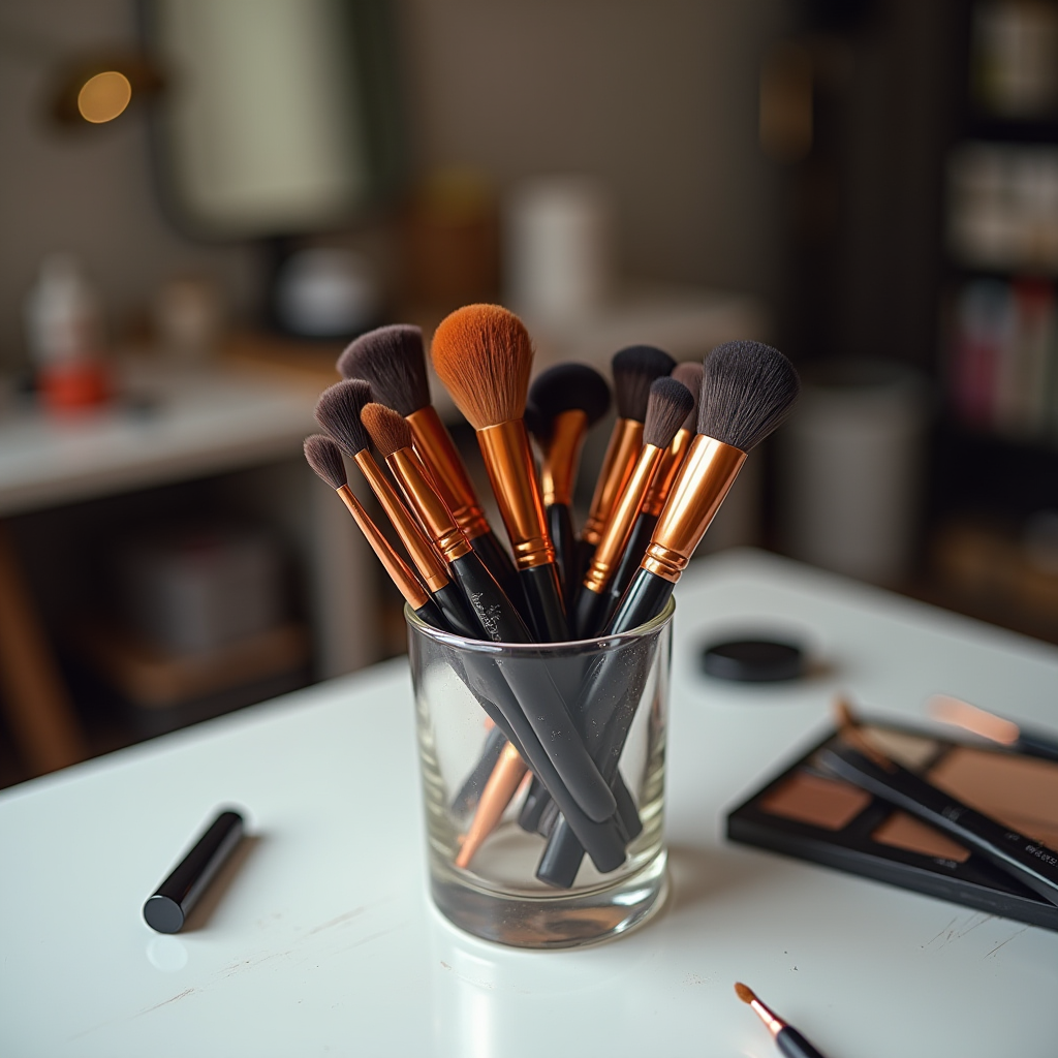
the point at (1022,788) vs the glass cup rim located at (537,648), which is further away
The point at (1022,788) is more distant.

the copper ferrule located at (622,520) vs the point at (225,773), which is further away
The point at (225,773) is more distant.

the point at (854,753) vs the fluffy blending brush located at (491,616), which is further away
The point at (854,753) is more distant.

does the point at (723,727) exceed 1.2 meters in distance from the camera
No

